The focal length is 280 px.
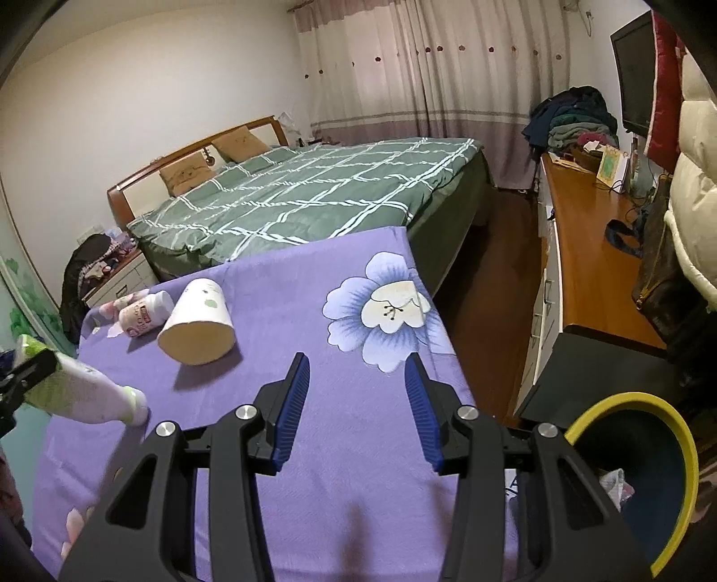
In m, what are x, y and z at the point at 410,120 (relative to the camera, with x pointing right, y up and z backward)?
(0.571, 1.808, -2.459)

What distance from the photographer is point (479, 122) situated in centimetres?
207.4

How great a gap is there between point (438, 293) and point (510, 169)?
1745 millimetres

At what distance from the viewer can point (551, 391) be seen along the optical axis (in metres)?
0.499

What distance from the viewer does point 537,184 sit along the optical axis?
2.064m

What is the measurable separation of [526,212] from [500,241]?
2.066ft

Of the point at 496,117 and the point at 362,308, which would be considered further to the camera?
the point at 496,117

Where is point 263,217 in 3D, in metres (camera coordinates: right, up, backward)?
(-0.385, 0.312, -1.076)

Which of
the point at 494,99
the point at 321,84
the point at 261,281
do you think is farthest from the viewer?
the point at 321,84

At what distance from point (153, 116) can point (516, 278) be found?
3.062 meters

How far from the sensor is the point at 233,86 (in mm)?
2039

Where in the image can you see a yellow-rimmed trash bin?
[641, 475]

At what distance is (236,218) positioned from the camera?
3.851 feet

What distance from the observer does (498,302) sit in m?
1.295

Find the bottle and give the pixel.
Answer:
[85,394]

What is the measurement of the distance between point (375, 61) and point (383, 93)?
0.412m

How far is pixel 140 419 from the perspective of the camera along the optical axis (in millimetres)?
195

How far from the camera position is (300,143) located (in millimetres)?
2963

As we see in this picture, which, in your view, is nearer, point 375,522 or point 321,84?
point 375,522

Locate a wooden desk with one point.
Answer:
(592,250)
